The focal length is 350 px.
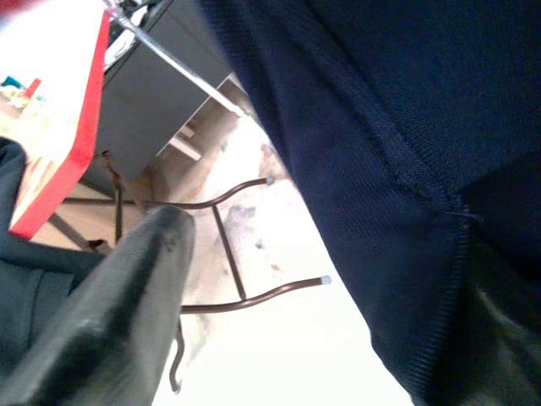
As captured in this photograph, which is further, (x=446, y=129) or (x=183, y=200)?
(x=183, y=200)

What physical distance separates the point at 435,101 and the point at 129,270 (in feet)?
0.23

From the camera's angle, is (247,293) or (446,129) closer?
(446,129)

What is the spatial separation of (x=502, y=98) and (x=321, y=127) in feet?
0.12

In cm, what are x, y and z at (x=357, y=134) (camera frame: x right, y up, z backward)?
(1.8, 1.4, -7.2)

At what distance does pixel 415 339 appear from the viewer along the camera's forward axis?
64 mm

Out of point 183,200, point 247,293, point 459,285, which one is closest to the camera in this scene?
point 459,285

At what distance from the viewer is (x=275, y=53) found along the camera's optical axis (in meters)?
0.08

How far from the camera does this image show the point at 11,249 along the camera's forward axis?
0.32 meters

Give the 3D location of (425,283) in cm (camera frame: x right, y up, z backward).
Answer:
(2.9, -1.6, -6.5)

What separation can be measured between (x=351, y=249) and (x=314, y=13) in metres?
0.05

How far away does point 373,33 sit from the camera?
70 millimetres

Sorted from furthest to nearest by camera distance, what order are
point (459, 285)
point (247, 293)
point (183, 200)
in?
point (183, 200) > point (247, 293) > point (459, 285)

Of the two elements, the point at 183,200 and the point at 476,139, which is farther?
the point at 183,200

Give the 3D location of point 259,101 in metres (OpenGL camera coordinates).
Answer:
(-0.004, 0.027, -0.092)

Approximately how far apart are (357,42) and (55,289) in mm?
374

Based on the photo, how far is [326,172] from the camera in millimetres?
82

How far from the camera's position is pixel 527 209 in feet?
0.22

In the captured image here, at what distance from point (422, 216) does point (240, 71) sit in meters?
0.06

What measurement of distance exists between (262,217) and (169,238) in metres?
0.96

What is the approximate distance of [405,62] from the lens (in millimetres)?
68

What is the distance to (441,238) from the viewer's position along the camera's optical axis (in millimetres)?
64

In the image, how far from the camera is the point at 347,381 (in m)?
0.73
